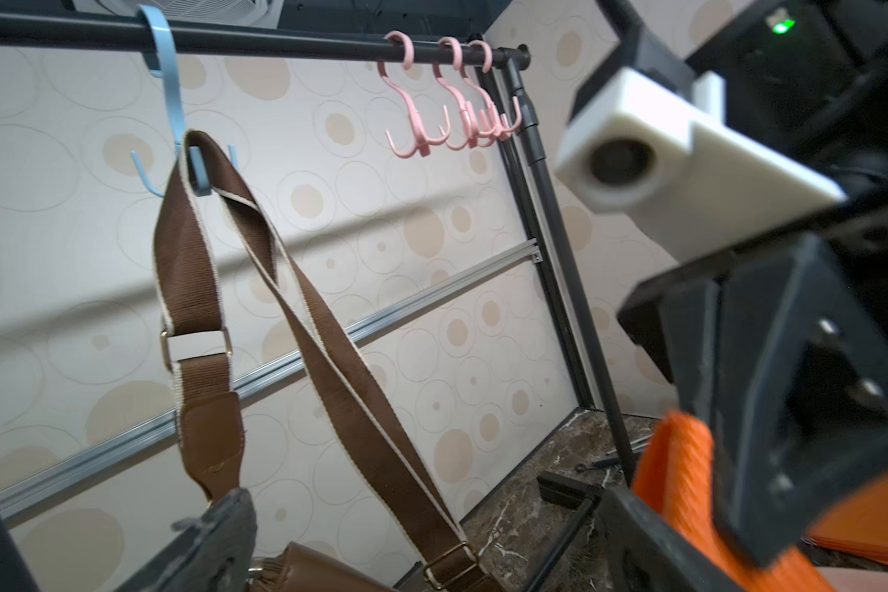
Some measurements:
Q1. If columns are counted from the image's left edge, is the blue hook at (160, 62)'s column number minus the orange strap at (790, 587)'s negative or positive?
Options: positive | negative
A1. negative

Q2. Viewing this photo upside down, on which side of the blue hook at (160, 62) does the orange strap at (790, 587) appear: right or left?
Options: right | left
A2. left

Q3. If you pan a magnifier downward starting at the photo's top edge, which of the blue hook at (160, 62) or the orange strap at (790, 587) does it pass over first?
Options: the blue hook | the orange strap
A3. the blue hook

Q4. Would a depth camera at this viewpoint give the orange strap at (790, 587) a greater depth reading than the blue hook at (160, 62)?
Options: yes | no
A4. no

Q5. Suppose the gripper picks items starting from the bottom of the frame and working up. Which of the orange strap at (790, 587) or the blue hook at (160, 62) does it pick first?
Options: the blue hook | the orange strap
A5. the orange strap

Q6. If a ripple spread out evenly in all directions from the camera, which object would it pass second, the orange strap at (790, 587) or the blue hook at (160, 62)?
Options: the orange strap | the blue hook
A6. the blue hook

